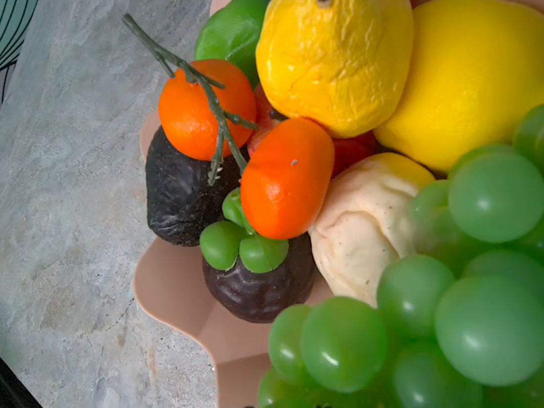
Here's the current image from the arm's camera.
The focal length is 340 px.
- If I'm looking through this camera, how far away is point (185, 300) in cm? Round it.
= 18
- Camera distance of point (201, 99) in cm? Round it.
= 14
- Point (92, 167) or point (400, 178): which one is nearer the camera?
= point (400, 178)
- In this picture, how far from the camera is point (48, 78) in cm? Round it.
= 49
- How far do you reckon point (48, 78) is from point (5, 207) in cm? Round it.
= 17
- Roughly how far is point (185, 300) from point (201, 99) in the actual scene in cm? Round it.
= 10
